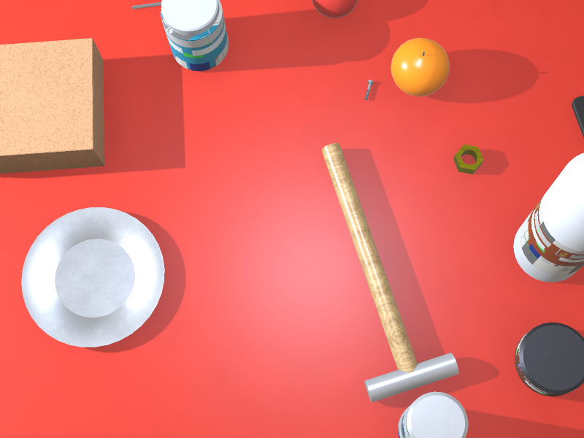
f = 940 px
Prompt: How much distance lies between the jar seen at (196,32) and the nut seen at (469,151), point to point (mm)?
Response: 378 millimeters.

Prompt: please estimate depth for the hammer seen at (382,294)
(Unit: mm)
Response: 1147 millimeters.

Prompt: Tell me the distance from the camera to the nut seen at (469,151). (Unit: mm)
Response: 1212 millimeters.

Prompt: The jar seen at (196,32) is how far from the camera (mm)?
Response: 1163 millimeters.

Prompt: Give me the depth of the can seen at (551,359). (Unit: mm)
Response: 1110 millimeters.

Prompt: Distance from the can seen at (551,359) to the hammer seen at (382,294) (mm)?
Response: 213 millimeters.

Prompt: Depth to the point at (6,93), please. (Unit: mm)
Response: 1194 millimeters.

